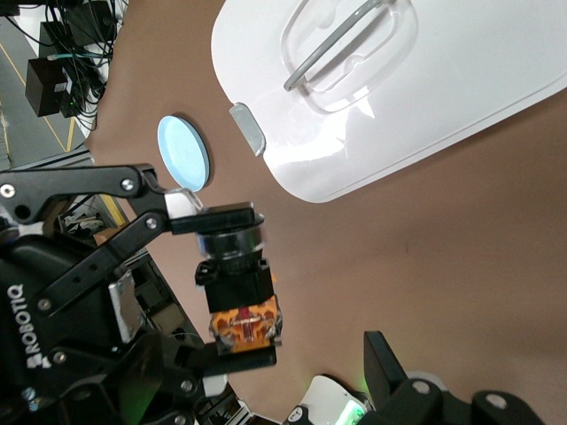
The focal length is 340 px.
Could you tell me how far to the left or right the orange switch at 235,283 is from the fingers? In cm, please. Answer: left: 1.3
Find how much the orange switch at 235,283 is above or below the end effector axis, per the wrist camera. In cm, please. Answer: up: 2.6
